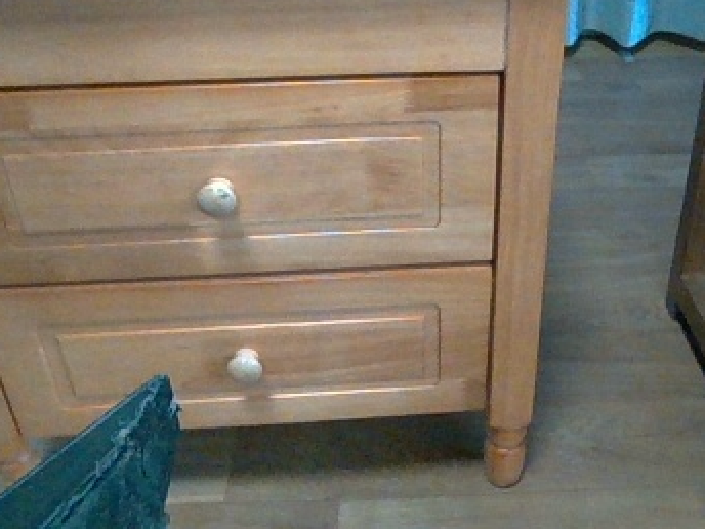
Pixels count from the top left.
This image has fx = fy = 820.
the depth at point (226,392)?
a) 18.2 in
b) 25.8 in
b
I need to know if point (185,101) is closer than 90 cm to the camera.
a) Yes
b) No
a
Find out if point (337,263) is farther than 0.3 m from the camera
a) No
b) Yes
b
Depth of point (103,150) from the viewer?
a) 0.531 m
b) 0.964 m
a
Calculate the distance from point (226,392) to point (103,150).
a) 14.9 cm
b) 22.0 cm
b
